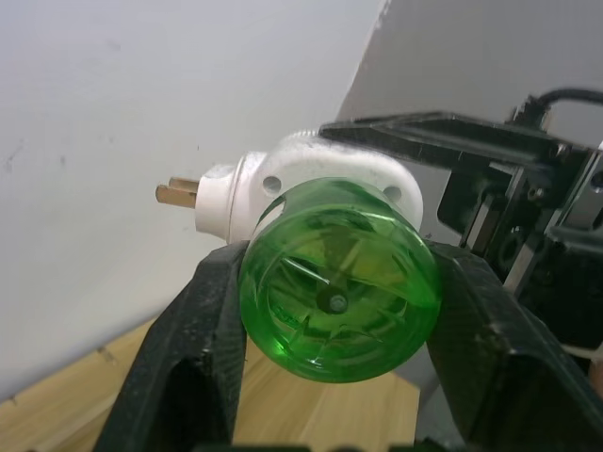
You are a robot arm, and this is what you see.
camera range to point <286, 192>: 0.104 m
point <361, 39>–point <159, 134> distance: 0.409 m
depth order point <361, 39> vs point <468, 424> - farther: Point <361, 39>
